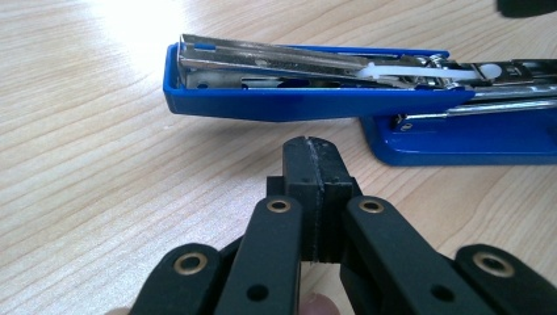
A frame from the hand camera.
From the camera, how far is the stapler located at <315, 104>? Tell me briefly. The stapler located at <315, 104> lies at roughly 9.8cm from the camera.
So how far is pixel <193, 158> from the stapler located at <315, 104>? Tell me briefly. Pixel <193, 158> and the stapler located at <315, 104> sit about 5.4cm from each other.
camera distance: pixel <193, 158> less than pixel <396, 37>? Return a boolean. true
